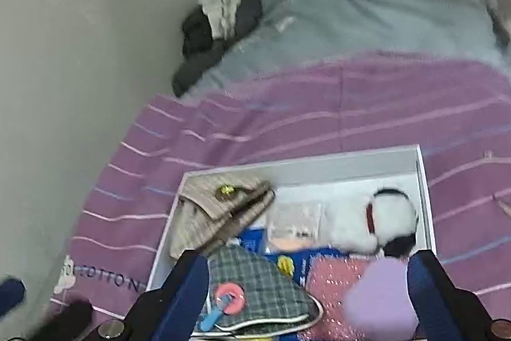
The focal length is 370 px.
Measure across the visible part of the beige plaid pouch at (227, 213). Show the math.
Actual span ~ 9.4 cm
Opposite edges: (175, 217), (263, 211)
Span in pixels = sqrt((263 - 175)**2 + (217 - 211)**2) = 88 px
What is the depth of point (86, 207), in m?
0.415
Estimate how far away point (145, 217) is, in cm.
39.6
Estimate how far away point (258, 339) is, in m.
0.261
